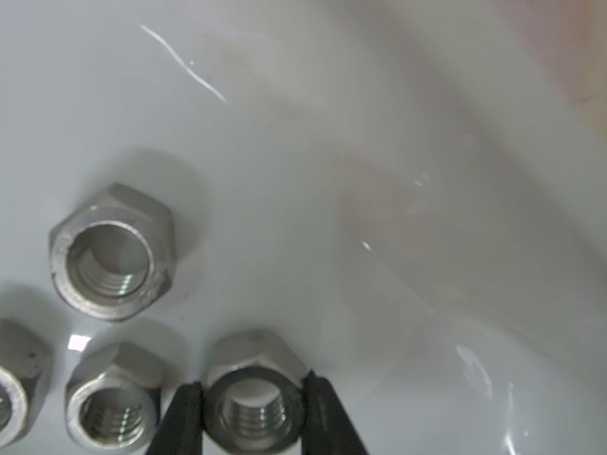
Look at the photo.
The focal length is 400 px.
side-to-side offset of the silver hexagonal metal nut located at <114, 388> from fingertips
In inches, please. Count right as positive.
-1.3

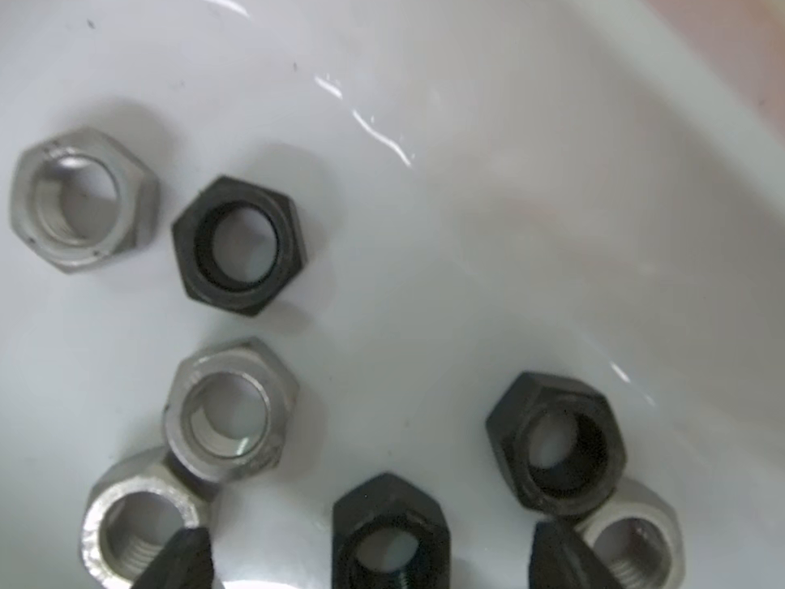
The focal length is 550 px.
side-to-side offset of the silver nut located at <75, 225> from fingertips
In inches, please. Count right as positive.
-2.3

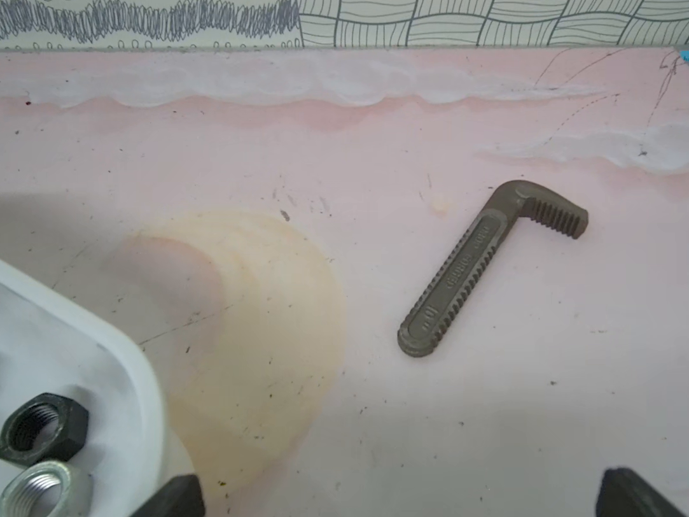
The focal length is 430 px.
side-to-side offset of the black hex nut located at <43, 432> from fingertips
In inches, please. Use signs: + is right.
-5.5

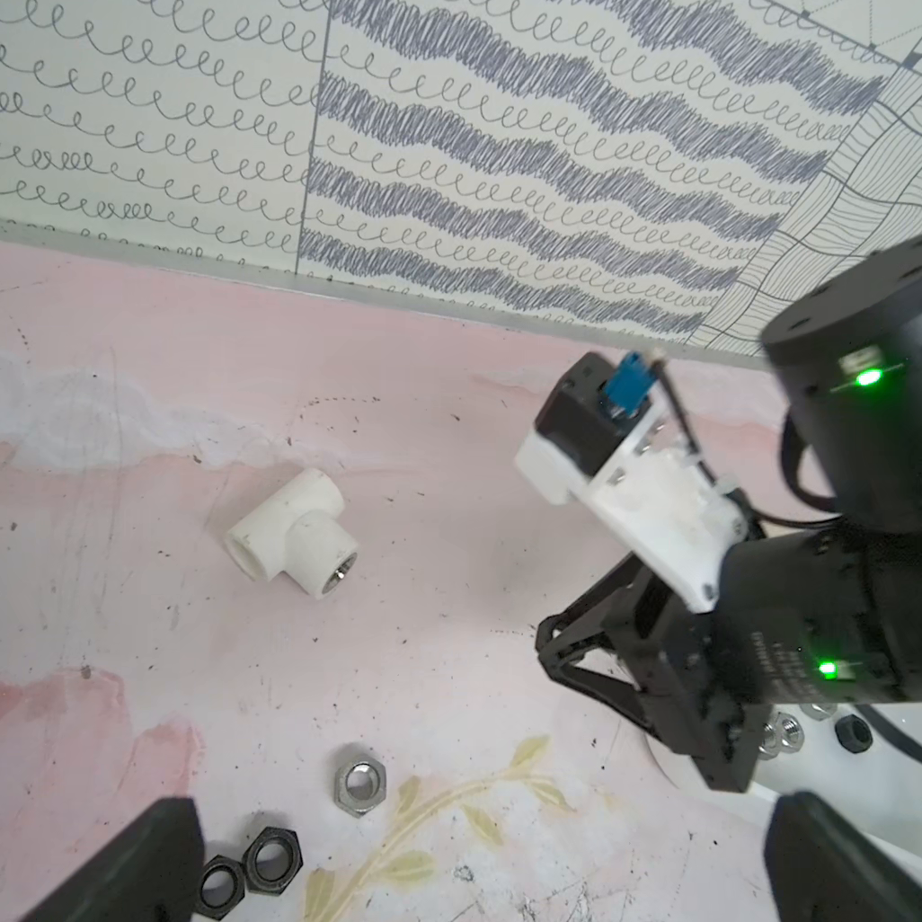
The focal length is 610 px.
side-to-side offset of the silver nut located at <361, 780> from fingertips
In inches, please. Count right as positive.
-2.4

